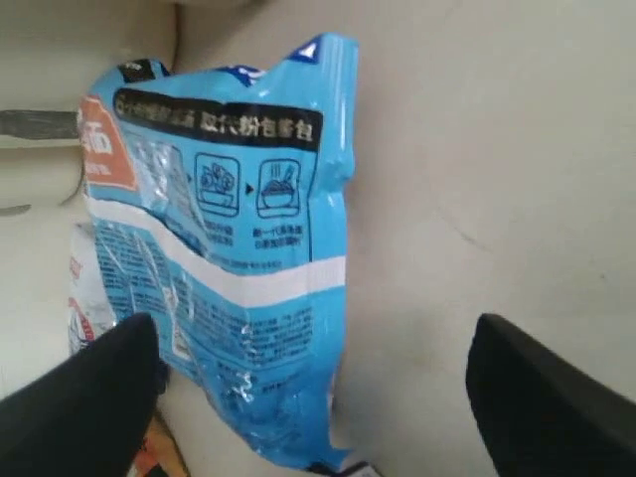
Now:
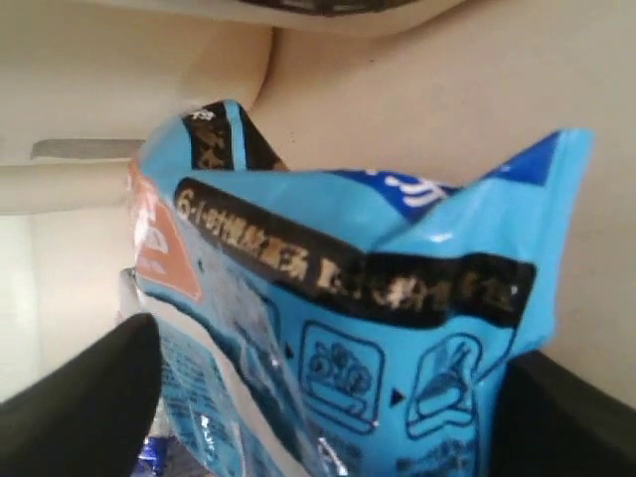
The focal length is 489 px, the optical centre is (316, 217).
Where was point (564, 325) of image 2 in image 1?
[368, 175]
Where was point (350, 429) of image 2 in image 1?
[225, 216]
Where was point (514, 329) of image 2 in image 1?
[316, 153]
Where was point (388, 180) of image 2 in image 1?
[240, 70]
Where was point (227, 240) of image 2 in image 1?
[148, 118]
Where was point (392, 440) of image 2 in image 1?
[248, 216]
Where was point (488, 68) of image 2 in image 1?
[321, 24]
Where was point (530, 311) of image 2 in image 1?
[323, 142]
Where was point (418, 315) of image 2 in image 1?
[256, 138]
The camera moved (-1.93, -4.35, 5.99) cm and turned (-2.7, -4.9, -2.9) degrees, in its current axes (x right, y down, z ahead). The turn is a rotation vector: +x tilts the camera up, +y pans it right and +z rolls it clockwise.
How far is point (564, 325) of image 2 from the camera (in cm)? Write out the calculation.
Same point in image 1: (368, 175)
Lens distortion: small
Corrected for the turn = (368, 175) rotated by (2.7, 4.9, 2.9) degrees = (414, 155)
Disparity in y = 155 - 325 = -170 px
Pixels from centre = 155 - 217 = -62 px
Depth = (focal length * move down - pixels from centre * move ahead) / disparity = (489 * (-4.35) - (-62) * 5.99) / (-170) = (-2127.15 - (-371.38)) / (-170) = -1755.77 / (-170) = 10.3 cm
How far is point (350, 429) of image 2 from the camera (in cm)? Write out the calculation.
Same point in image 1: (225, 216)
Lens distortion: small
Corrected for the turn = (225, 216) rotated by (2.7, 4.9, 2.9) degrees = (268, 190)
Disparity in y = 190 - 429 = -239 px
Pixels from centre = 190 - 217 = -27 px
Depth = (focal length * move down - pixels from centre * move ahead) / disparity = (489 * (-4.35) - (-27) * 5.99) / (-239) = (-2127.15 - (-161.73)) / (-239) = -1965.42 / (-239) = 8.2 cm
